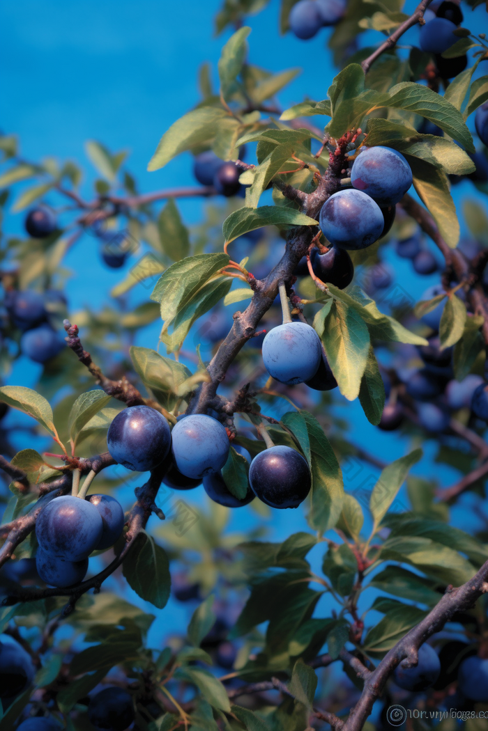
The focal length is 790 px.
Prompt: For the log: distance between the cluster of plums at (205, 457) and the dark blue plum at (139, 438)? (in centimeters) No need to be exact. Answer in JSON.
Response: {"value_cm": 2}

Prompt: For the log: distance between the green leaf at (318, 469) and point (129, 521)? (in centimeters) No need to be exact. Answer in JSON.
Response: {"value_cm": 6}

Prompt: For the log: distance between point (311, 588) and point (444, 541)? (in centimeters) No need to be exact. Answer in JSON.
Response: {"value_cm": 6}

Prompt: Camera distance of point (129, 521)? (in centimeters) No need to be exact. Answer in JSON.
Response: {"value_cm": 24}

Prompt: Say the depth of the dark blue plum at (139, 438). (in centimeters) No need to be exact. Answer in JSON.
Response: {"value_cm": 22}

